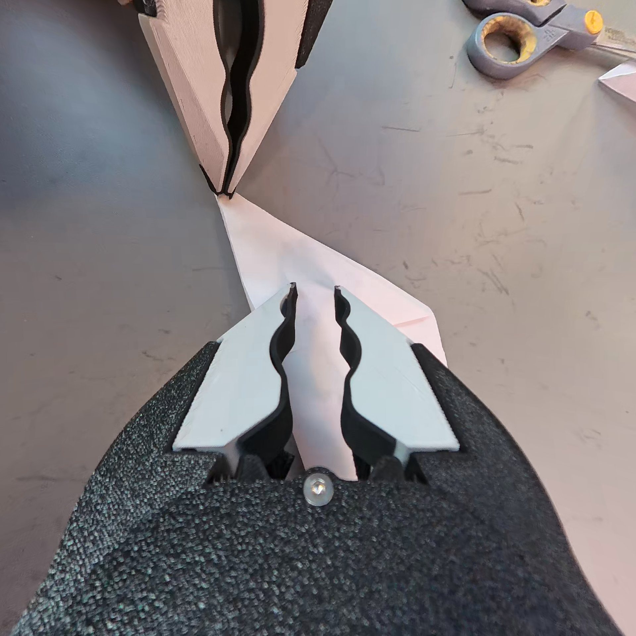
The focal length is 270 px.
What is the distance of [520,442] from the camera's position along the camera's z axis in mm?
183

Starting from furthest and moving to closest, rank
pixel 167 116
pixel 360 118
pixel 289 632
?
pixel 360 118 > pixel 167 116 > pixel 289 632

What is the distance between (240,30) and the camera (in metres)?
0.116

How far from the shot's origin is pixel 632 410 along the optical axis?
0.206m

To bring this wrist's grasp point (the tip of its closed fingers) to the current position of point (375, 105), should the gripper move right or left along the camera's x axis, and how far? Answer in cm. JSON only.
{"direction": "right", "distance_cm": 3.8}

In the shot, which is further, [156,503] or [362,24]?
[362,24]

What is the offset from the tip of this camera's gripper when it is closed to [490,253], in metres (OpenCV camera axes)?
(0.122, -0.031, 0.036)

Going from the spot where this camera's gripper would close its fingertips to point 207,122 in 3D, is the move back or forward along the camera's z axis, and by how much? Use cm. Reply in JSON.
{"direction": "back", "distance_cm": 3.9}

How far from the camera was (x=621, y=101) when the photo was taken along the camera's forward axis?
228 mm

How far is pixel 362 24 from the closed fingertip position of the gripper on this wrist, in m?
0.187

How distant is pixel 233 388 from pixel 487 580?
66 mm

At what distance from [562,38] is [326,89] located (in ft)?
0.653

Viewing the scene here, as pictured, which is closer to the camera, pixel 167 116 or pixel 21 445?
pixel 21 445

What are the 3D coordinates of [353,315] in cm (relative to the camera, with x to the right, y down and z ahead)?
(1.5, -0.1, 11.1)

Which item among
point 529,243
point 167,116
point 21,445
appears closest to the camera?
point 21,445

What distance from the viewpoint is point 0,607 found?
0.387 ft

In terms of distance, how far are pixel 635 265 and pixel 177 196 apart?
0.345 meters

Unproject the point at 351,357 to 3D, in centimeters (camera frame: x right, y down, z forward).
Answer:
(1.4, 1.6, 10.6)

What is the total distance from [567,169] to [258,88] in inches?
9.49

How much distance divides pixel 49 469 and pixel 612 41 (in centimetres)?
47.5

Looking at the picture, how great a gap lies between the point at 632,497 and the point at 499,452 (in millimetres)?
258

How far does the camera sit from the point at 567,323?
19.9 centimetres

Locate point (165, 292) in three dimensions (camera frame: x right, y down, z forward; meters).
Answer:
(-0.081, -0.014, 0.142)

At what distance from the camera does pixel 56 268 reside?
132mm

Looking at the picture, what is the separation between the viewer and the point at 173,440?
64 mm

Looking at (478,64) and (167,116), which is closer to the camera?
(167,116)

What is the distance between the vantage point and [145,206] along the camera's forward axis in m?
0.143
